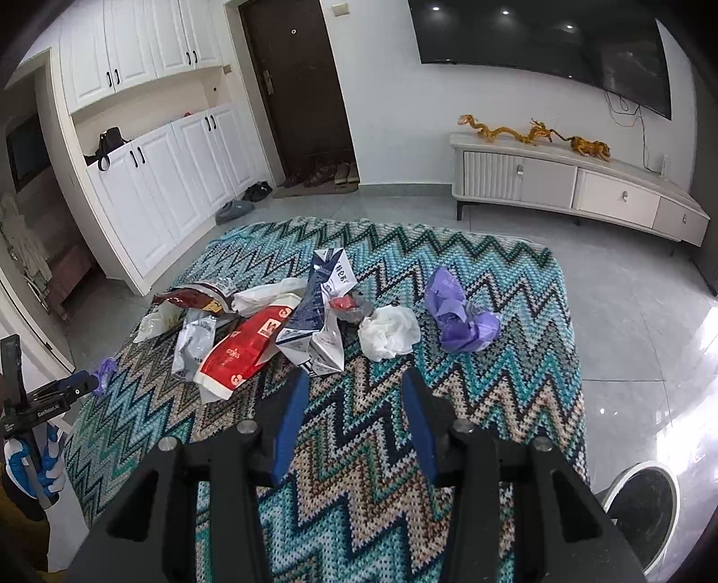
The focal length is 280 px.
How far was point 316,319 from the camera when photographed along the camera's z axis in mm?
240

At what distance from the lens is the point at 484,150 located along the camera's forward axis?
38.97 inches

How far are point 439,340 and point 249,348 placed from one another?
0.174 m

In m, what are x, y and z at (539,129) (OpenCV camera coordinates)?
(0.901, -0.843, 0.922)

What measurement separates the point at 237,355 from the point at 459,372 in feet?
0.637

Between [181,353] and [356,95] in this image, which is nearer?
[181,353]

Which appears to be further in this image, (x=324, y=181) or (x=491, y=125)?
(x=324, y=181)

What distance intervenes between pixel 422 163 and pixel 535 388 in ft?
4.950

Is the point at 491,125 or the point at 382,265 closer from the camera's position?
the point at 382,265

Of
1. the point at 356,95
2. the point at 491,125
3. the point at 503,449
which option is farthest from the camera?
the point at 356,95

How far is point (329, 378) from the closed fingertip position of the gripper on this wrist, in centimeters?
11.6

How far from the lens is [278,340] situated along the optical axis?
8.56 inches

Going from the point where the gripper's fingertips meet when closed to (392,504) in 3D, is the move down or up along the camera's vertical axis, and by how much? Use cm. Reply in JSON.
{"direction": "down", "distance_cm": 10.2}

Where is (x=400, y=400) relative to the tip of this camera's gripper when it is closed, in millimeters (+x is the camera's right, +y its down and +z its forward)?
(35, 43, 81)

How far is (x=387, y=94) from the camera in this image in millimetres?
1161

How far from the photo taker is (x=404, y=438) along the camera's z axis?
0.186 m

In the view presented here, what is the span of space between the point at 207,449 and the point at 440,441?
0.074 metres

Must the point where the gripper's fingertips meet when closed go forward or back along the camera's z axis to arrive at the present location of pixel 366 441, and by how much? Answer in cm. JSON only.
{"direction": "forward", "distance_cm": 6.1}

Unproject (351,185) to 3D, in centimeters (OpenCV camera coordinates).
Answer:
(-2.7, -83.1, 185.0)

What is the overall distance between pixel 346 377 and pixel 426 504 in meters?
0.127

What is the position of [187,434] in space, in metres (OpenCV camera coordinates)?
(-0.164, 0.129, 0.210)

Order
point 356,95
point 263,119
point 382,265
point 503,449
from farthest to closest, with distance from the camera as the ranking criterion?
point 263,119 → point 356,95 → point 382,265 → point 503,449

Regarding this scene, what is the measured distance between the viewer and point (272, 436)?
75 millimetres

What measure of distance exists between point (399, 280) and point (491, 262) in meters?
0.119

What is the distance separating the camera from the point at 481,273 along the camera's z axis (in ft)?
0.975

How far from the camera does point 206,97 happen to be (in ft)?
5.536

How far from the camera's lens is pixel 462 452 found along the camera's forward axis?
69mm
